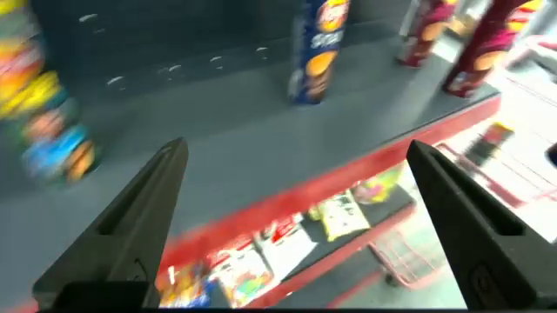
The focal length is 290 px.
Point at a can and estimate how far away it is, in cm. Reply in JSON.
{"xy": [319, 20], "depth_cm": 39.7}
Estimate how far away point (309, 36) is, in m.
0.419
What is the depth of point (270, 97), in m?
0.499
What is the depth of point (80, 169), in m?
0.344
